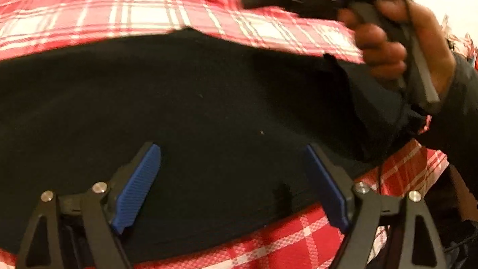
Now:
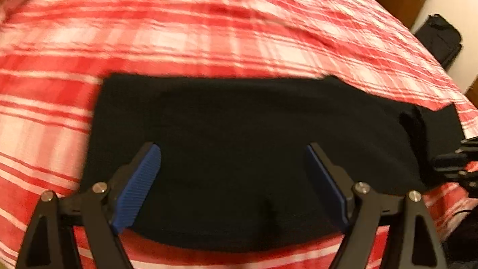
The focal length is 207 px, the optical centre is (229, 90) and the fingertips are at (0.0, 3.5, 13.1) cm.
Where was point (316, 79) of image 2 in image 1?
[162, 34]
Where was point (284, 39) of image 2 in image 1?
[150, 1]
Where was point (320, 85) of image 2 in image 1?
[167, 41]
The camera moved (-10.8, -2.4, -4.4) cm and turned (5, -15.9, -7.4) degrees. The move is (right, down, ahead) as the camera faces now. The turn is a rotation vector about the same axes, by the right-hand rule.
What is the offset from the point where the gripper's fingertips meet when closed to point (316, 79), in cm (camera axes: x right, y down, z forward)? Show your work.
Same point in image 1: (162, 34)
Lens distortion: too large to triangulate
Depth by eye ≈ 22.8 cm
Right of the camera ≈ 10.3 cm
Down from the camera ≈ -1.3 cm
From the fingertips = (right, down, depth) - fingertips = (10.3, -1.3, 22.8) - (0.0, 3.5, 13.1) = (10.3, -4.8, 9.7) cm
Between the fingers? no
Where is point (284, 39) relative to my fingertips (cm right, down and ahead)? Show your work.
Same point in image 1: (150, 1)
Lens distortion: too large to triangulate
Depth by eye ≈ 31.4 cm
Right of the camera ≈ 8.8 cm
Down from the camera ≈ -8.0 cm
From the fingertips = (right, down, depth) - fingertips = (8.8, -8.0, 31.4) - (0.0, 3.5, 13.1) = (8.8, -11.5, 18.3) cm
Between the fingers? no
